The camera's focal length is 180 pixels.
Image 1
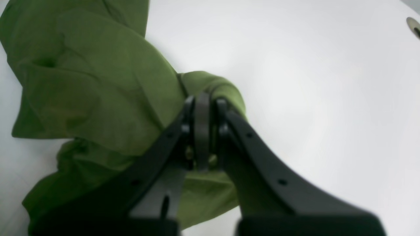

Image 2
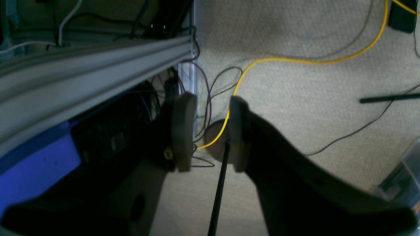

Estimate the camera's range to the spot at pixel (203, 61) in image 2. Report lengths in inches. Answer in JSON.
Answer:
{"estimate_in": 20.2}
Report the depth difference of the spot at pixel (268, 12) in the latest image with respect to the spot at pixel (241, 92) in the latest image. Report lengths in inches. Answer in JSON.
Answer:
{"estimate_in": -3.9}
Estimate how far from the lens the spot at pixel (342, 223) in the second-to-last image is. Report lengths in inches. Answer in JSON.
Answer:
{"estimate_in": 1.4}
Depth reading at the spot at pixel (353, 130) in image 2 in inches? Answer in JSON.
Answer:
{"estimate_in": 20.3}
